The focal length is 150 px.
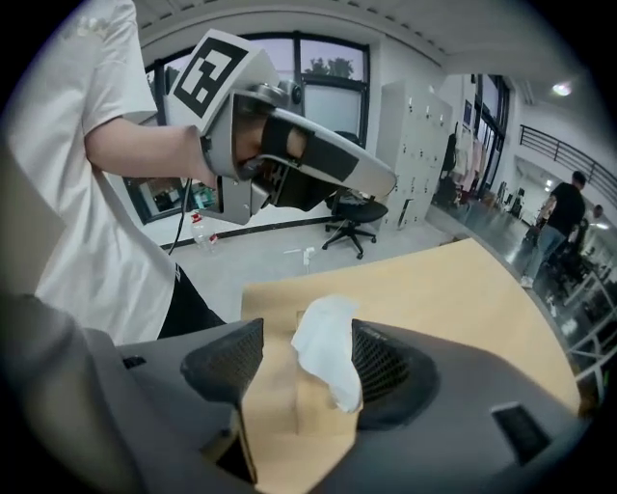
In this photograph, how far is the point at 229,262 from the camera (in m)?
1.556

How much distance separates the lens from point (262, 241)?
5.897ft

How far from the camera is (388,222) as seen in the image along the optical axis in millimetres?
1794

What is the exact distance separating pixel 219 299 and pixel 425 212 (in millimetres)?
2864

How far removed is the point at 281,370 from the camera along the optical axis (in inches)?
8.75

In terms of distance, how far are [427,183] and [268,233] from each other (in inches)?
87.32

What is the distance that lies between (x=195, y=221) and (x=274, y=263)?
1041 millimetres

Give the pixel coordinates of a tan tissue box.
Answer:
(314, 409)

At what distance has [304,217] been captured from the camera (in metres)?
1.996

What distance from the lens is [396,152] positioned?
1225 millimetres

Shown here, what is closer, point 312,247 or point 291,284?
point 291,284

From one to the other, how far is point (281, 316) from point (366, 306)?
192mm

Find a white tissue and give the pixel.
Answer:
[328, 359]

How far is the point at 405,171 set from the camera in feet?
4.417

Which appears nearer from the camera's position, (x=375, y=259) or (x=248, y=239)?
(x=375, y=259)

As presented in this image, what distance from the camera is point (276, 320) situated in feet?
0.949

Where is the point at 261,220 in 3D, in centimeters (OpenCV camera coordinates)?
(-62.4, -40.1, 190.2)

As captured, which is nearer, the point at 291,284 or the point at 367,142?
the point at 291,284

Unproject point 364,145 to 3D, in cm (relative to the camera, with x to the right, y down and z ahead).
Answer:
(77.6, -143.1, 166.7)
